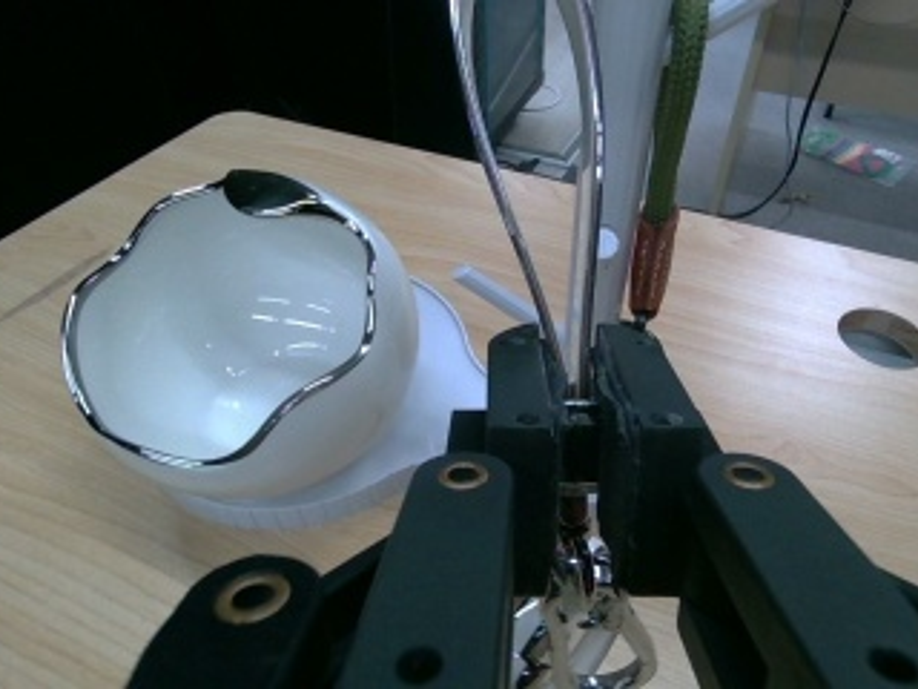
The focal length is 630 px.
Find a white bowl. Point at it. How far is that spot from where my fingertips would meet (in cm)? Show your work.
Where the fingertips would meet: at (567, 380), depth ≈ 11.2 cm
White bowl: at (242, 320), depth ≈ 29.4 cm
Forward = object depth - fingertip depth = 29.4 - 11.2 = 18.2 cm
Right of the fingertips ≈ -13.9 cm
Down from the fingertips ≈ -1.8 cm
Distance = √(forward² + right² + down²) = √(18.2² + (-13.9)² + (-1.8)²) = 23.0 cm
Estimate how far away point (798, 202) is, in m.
1.695
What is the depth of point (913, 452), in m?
0.302
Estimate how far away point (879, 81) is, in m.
1.279
